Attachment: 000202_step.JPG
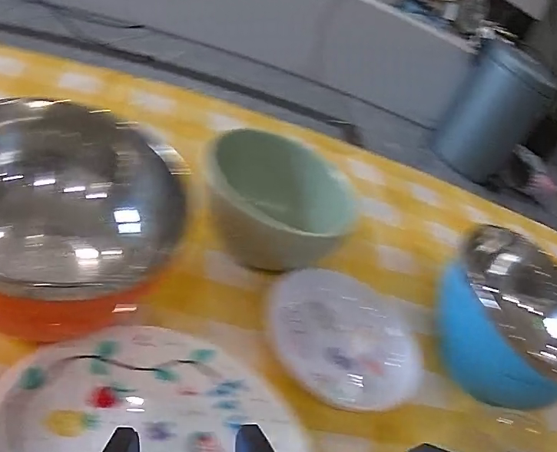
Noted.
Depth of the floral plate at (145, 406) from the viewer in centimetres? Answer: 24.4
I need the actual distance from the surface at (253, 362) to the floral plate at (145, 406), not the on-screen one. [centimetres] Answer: 7.1
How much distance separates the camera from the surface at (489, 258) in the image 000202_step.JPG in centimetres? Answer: 36.6
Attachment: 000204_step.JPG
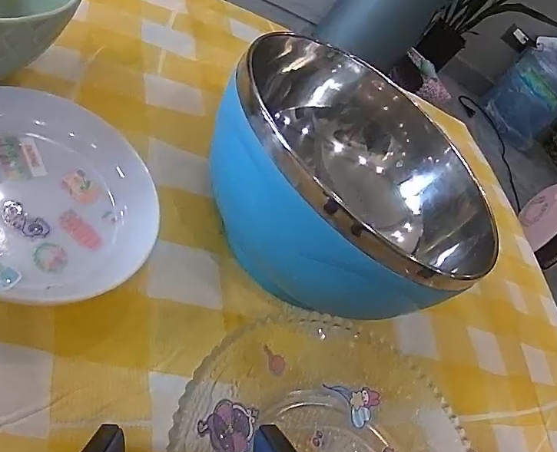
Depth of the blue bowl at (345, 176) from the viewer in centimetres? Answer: 25.8
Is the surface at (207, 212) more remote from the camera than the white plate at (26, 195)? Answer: Yes
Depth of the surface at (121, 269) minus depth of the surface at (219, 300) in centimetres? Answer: -3.3
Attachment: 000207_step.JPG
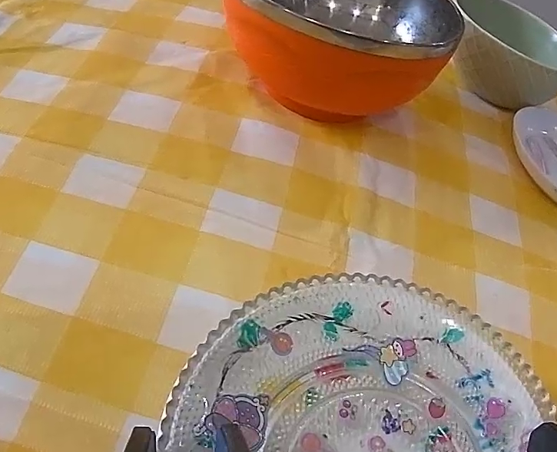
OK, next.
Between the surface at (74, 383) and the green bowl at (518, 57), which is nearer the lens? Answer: surface at (74, 383)
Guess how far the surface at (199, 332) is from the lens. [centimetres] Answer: 20.7
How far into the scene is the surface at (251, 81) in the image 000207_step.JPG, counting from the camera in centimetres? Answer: 32.1
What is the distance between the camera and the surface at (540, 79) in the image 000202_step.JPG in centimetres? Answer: 149.4
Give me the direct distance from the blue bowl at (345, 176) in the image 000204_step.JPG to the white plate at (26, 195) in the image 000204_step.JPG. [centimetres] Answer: 13.7
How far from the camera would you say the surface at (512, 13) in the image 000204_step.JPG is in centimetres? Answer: 206.9
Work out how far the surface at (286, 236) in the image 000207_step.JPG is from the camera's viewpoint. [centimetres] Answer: 24.8
